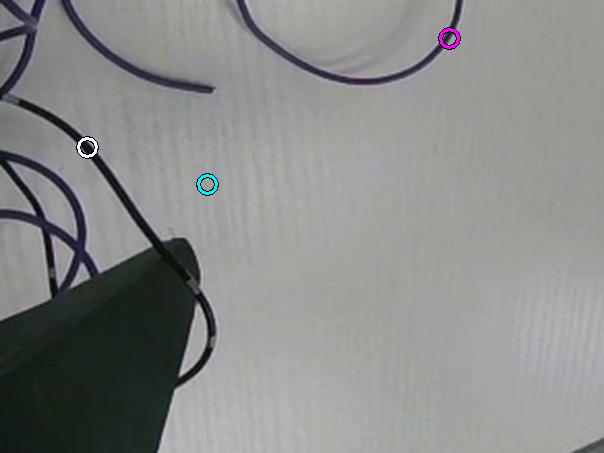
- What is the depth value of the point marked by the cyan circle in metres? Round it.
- 0.23 metres
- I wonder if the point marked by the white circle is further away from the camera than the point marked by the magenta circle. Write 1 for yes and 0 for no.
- 0
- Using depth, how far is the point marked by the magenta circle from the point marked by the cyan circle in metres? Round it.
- 0.08 metres
